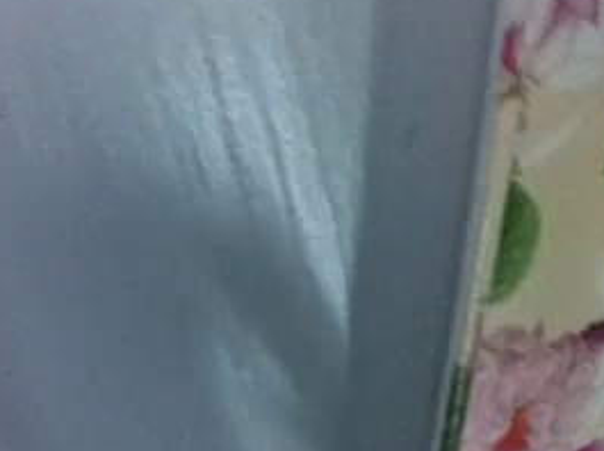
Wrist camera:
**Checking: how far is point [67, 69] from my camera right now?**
70 mm

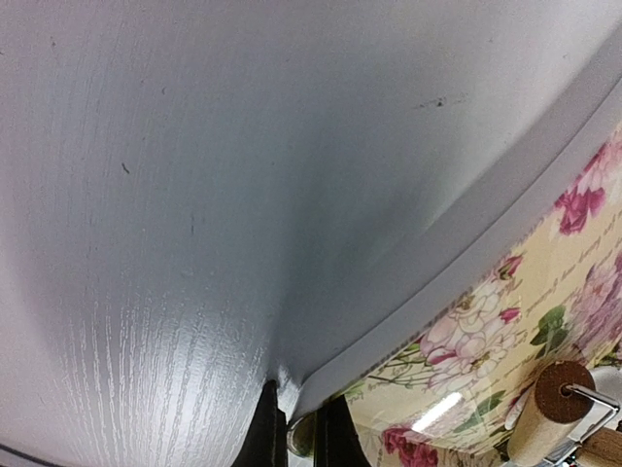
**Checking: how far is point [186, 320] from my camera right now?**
76 mm

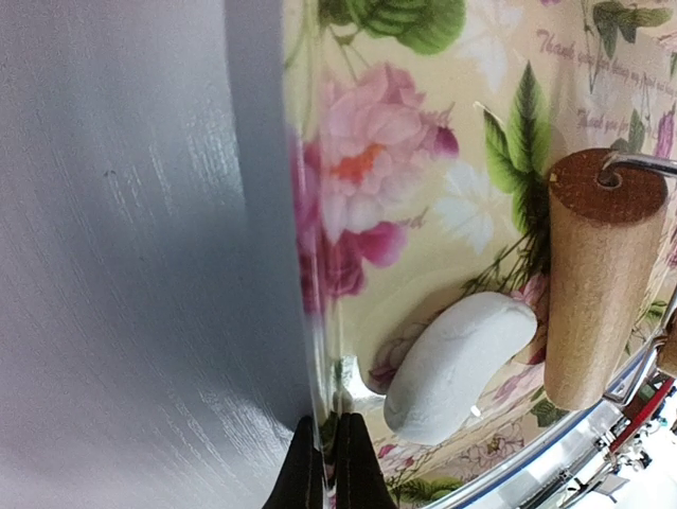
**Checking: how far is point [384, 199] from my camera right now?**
69 mm

